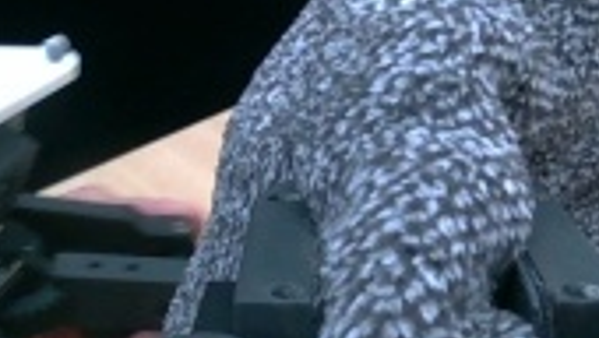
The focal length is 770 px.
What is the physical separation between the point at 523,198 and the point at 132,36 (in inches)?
36.29

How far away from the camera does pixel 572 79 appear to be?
104 mm

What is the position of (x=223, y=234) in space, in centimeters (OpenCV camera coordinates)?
(-1.2, 1.1, 12.5)

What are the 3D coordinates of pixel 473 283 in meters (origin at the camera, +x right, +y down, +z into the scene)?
(0.018, 0.012, 0.078)

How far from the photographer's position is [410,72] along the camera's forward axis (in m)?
0.09

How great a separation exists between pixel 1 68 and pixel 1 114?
12mm

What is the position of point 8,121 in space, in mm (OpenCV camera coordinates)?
(-71, -12, 193)

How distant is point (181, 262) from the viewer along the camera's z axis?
21.9 cm

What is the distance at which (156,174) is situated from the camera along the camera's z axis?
515 millimetres

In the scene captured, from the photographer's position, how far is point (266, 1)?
1.10 metres

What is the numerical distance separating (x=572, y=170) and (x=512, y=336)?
0.160 feet

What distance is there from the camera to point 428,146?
85mm

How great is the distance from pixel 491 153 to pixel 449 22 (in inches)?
0.71

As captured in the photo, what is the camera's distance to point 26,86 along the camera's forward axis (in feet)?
0.60

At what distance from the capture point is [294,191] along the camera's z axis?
3.98 inches

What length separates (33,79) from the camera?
184 millimetres
